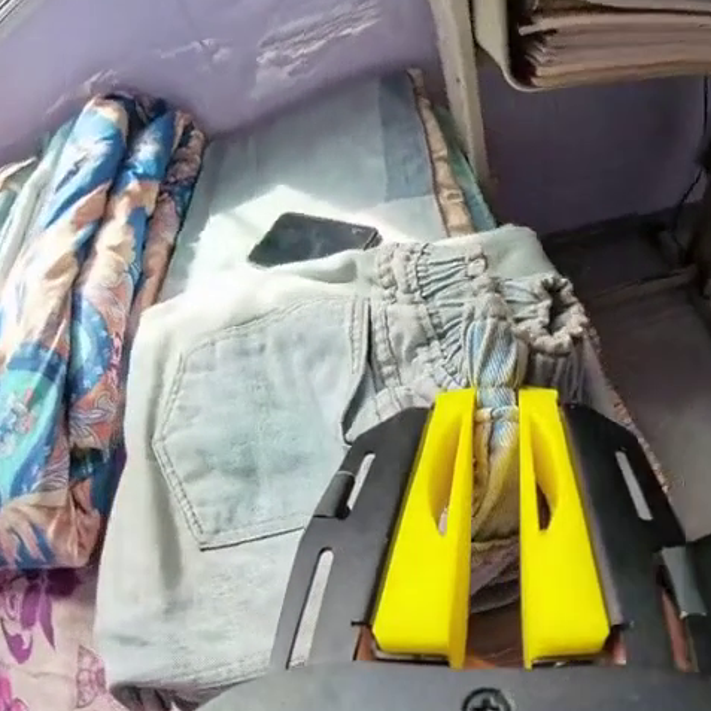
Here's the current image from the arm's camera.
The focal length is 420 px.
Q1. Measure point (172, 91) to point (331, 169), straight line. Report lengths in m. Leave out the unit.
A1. 0.439

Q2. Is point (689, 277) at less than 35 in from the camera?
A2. no

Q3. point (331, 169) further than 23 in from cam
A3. yes

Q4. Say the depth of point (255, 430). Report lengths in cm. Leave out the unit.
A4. 46.1

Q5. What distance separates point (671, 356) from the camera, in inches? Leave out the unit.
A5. 47.5

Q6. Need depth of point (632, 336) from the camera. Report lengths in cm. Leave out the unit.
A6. 130.2

